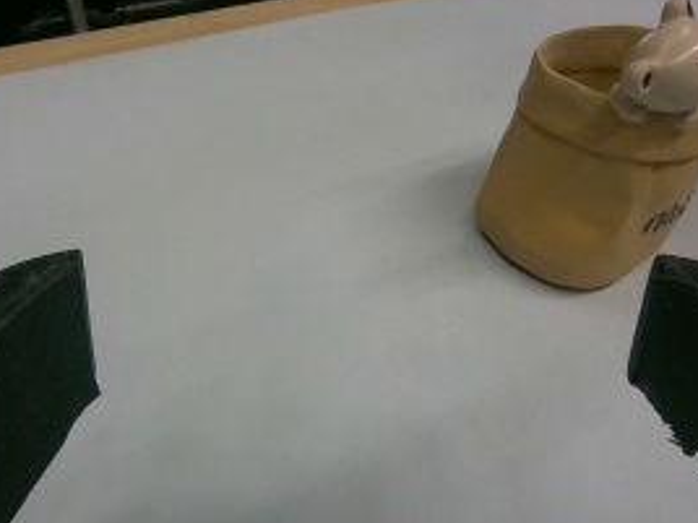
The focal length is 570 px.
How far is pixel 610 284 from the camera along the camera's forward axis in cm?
23.7

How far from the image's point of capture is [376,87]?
351 millimetres

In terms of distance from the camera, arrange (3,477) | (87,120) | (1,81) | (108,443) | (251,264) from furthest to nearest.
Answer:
1. (1,81)
2. (87,120)
3. (251,264)
4. (108,443)
5. (3,477)

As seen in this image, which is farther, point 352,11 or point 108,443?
point 352,11

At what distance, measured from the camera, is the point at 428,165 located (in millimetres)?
293

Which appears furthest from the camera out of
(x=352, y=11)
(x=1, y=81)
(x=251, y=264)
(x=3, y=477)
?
(x=352, y=11)

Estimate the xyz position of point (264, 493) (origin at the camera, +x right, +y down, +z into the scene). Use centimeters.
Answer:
(-2.5, 6.8, 16.4)

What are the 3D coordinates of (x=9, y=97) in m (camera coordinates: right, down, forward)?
(-0.203, -0.098, 0.321)

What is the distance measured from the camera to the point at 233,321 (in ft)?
0.688

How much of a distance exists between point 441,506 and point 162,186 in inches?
7.37

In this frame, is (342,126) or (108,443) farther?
(342,126)

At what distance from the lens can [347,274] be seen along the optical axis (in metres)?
0.232

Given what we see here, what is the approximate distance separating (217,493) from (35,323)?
0.355ft

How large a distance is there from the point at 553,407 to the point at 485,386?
2.2cm

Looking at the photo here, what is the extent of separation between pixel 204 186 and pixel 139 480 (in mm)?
146

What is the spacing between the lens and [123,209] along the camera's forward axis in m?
0.253

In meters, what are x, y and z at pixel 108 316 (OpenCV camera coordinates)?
(-0.091, 0.021, 0.207)

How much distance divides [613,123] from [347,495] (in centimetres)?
14.4

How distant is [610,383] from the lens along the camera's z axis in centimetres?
20.1

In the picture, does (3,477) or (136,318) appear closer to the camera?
(3,477)

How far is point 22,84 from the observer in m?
0.332

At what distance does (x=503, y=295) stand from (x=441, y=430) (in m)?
0.068

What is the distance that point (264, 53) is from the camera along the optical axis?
0.381 metres
